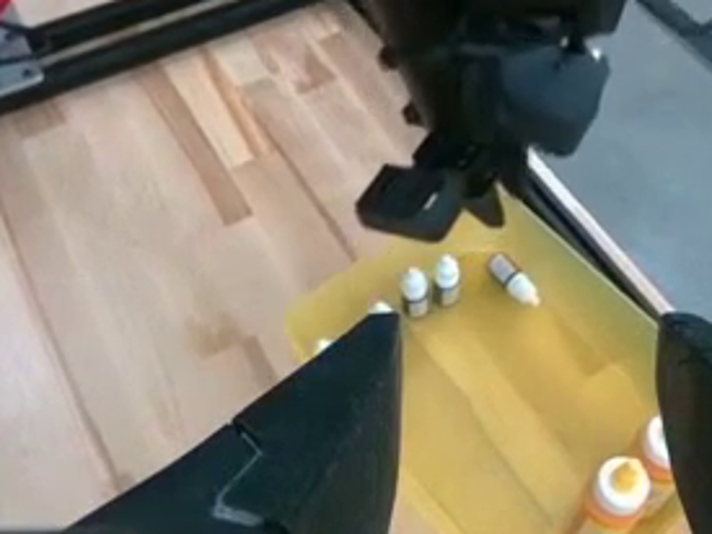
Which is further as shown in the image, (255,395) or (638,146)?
(638,146)

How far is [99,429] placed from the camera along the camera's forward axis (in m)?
0.581

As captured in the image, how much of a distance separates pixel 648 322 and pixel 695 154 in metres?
1.410

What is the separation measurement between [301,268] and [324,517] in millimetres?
574

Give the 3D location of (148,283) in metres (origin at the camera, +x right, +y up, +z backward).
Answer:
(-0.148, -0.011, -0.642)

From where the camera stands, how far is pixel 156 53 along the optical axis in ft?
2.527

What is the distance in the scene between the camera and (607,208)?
1.731m

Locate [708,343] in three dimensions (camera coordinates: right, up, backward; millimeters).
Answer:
(41, -9, -95)

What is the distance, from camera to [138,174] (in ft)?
2.297

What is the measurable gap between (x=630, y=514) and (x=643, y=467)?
0.082 feet

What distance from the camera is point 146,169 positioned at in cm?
70.3

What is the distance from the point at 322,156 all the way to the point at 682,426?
0.613 m

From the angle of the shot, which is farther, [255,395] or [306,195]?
[306,195]

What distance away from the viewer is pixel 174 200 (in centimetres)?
68.3

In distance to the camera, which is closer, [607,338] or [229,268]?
[607,338]

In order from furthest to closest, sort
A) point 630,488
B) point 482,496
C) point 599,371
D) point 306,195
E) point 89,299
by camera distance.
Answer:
point 306,195 > point 89,299 > point 599,371 > point 482,496 > point 630,488

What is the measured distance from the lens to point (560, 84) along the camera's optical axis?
421mm

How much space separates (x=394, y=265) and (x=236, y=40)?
0.323 m

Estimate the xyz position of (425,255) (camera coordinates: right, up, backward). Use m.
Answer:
(0.051, 0.009, -0.596)

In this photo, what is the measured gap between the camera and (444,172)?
0.453 metres

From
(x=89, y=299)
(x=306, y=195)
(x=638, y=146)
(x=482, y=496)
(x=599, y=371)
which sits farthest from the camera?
(x=638, y=146)

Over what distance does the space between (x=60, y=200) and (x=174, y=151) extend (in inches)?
3.72

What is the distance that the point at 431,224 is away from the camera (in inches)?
17.44
